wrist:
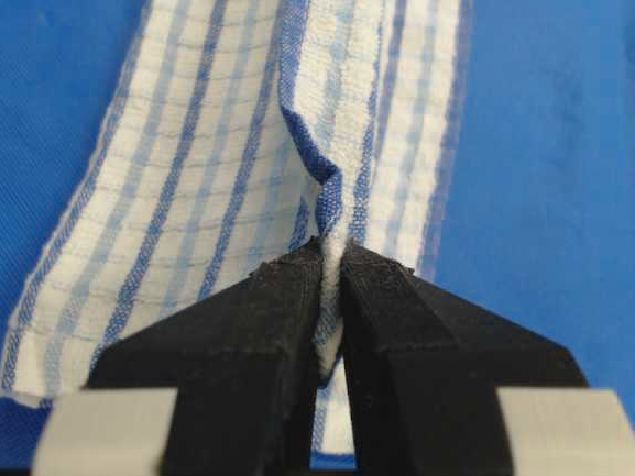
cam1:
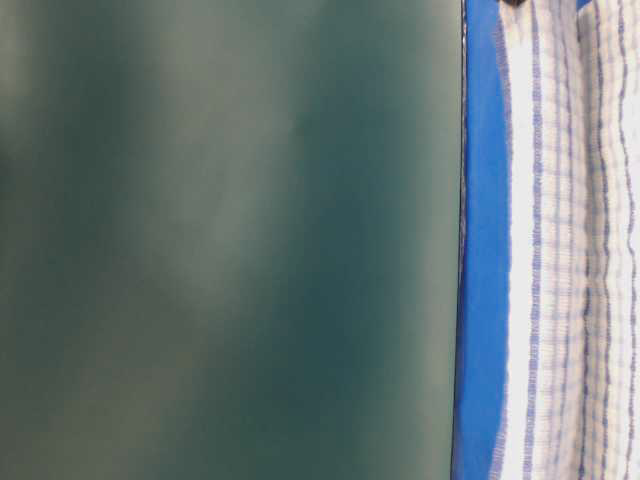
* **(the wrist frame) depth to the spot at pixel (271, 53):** 28.0 cm.
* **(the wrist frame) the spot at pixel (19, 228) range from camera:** 24.0 cm.
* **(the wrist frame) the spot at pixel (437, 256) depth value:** 25.3 cm.
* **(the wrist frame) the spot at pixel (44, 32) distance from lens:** 27.4 cm.
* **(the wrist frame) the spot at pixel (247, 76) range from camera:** 27.5 cm.
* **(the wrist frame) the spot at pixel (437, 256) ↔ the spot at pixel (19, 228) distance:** 14.7 cm.
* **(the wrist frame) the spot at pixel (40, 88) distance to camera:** 26.4 cm.
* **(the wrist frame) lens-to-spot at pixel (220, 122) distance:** 26.5 cm.
